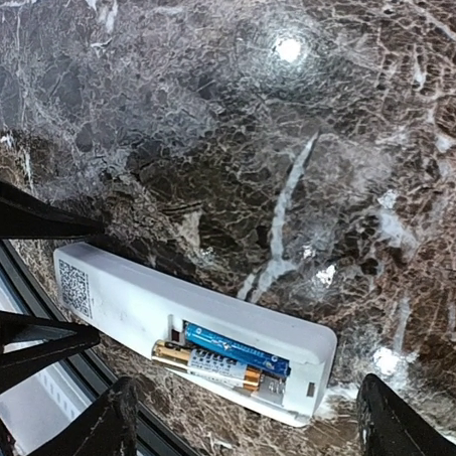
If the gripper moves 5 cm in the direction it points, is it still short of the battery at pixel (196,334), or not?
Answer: No.
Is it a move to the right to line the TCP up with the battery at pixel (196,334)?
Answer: No.
